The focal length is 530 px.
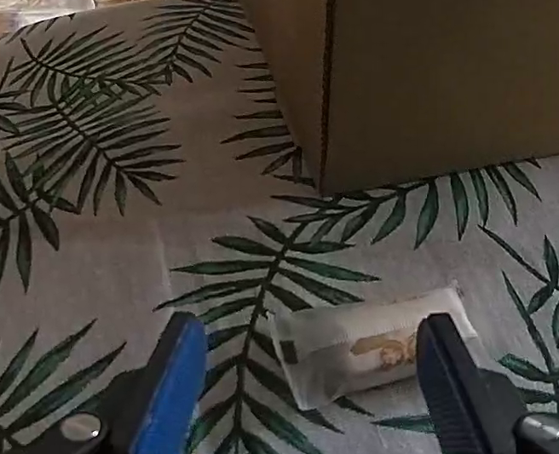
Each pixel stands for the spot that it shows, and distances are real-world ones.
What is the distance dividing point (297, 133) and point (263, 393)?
0.367 ft

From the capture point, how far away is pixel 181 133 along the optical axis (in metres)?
0.230

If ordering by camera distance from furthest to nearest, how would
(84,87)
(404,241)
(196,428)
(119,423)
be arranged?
(84,87), (404,241), (196,428), (119,423)

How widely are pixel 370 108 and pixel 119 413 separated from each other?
127 millimetres

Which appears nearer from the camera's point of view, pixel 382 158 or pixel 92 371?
pixel 92 371

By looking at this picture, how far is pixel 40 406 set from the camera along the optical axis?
0.145 m

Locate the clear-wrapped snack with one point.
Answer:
(368, 355)

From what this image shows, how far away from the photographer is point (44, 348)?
15.9 cm

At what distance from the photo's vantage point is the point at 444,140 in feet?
0.629

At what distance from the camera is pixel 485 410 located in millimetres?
82

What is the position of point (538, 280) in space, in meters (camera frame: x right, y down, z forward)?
(0.094, 0.021, 0.174)

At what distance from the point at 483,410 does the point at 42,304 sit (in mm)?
148

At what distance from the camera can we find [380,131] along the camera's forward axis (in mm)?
181

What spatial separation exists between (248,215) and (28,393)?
0.336ft

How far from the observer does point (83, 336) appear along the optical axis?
0.533ft

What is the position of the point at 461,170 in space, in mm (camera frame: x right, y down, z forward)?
(76, -23, 210)

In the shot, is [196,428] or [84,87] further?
[84,87]

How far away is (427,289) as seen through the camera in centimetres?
17.3
